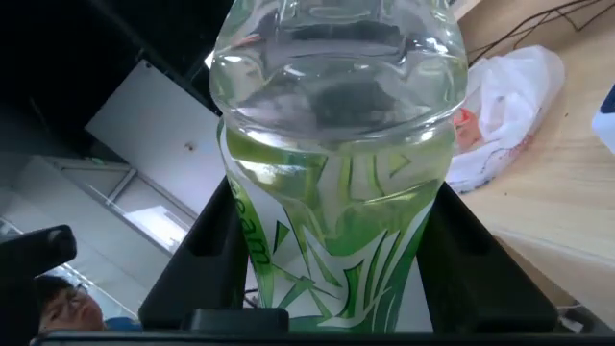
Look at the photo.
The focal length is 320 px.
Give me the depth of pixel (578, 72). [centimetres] 45.9 centimetres
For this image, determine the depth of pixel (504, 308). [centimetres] 6.5 centimetres
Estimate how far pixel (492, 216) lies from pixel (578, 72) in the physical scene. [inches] 10.0 inches
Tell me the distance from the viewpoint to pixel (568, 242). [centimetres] 31.3 centimetres
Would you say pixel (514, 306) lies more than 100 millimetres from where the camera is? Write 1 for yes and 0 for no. 0
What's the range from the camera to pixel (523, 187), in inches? 16.4 inches
